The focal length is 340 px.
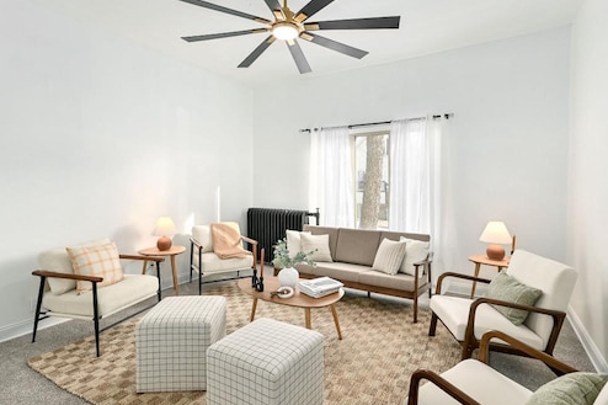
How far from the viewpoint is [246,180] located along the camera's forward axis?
5836 millimetres

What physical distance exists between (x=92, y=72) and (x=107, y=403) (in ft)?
10.6

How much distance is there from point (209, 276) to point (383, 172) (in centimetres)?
286

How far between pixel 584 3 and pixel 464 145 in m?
1.68

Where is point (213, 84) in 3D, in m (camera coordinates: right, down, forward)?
(-1.37, -1.78, 5.13)

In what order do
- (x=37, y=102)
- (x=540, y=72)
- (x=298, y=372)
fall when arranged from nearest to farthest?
(x=298, y=372)
(x=37, y=102)
(x=540, y=72)

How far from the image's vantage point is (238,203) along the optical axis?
5.67 meters

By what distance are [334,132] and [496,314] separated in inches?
132

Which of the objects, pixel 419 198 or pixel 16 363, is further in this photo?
pixel 419 198

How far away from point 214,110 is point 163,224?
1.99 metres

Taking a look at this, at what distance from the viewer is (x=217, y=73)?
203 inches

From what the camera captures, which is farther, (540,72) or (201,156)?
(201,156)

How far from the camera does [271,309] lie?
366 cm

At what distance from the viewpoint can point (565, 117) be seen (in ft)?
12.3

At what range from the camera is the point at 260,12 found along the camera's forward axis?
333cm

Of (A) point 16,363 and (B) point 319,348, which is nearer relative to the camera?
(B) point 319,348

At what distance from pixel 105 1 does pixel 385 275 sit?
3.82 meters

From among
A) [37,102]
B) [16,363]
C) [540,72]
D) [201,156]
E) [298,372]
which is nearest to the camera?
[298,372]

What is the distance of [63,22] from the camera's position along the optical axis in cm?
335

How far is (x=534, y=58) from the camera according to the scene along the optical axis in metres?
3.85

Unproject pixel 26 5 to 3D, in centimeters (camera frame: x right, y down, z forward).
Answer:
(-252, -179, 308)

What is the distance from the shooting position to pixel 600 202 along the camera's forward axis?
2681 millimetres

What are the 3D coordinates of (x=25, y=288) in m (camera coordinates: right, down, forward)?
(-2.57, 0.79, 3.12)
